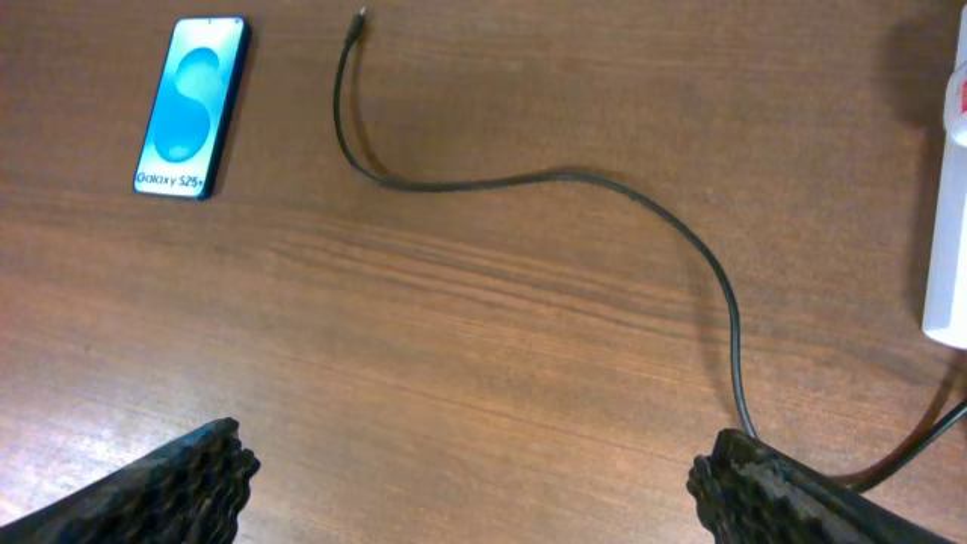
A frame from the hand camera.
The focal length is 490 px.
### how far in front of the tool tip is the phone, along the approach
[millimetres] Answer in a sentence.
The approach depth from the fingertips to the phone is about 339 millimeters.

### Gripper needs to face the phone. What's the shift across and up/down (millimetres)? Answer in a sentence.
To face the phone head-on, the hand should translate 244 millimeters left and 7 millimeters up.

